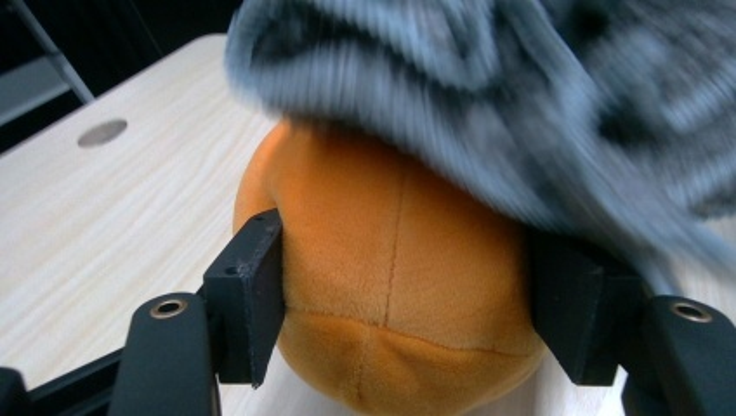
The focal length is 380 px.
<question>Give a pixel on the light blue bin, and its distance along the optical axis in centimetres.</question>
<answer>This photo doesn't show any light blue bin.</answer>
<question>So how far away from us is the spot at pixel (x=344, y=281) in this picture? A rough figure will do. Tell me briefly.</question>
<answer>Approximately 8 centimeters.</answer>
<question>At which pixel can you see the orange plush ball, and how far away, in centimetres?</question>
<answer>(x=391, y=260), 8 centimeters</answer>
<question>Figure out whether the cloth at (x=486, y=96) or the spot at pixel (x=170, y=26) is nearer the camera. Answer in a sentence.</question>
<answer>That's the cloth at (x=486, y=96).</answer>
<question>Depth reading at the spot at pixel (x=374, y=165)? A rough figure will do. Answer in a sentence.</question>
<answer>The camera is 9 centimeters from the spot at pixel (x=374, y=165).</answer>
